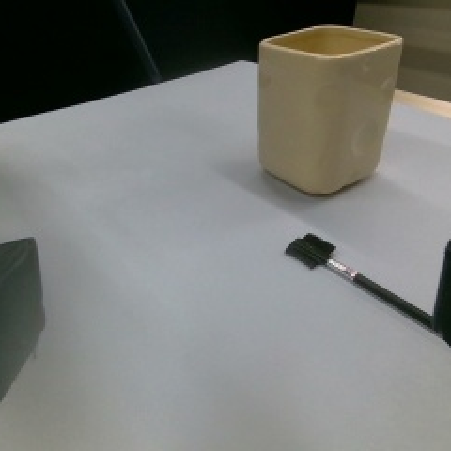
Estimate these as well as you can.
A string stretched from the beige square cup @ (326, 64) to the small brush @ (311, 248) would measure twelve centimetres.
Edge to edge, the beige square cup spans nine centimetres.
A ruler laid along the beige square cup would read about fourteen centimetres.
